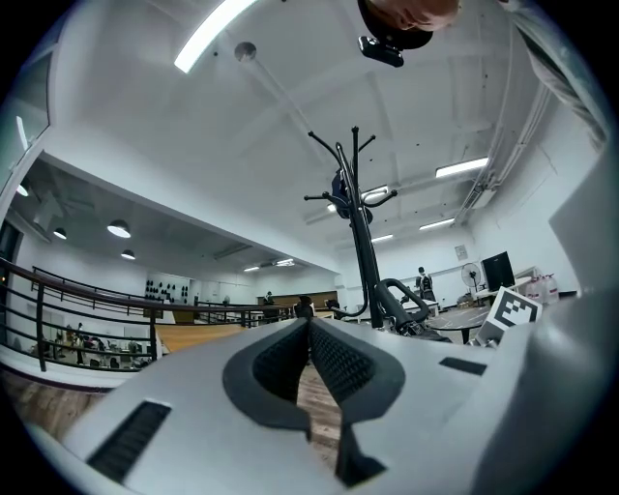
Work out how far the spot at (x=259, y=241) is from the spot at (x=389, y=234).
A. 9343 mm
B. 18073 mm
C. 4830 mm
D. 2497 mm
C. 4830 mm
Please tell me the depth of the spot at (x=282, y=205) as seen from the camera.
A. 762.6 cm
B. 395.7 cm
B. 395.7 cm
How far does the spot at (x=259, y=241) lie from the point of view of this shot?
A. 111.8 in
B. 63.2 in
A. 111.8 in
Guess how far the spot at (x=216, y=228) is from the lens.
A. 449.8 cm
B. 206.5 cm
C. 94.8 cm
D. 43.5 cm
B. 206.5 cm
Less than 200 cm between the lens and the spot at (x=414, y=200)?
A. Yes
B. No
B. No
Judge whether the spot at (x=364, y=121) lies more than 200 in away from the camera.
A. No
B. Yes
A. No
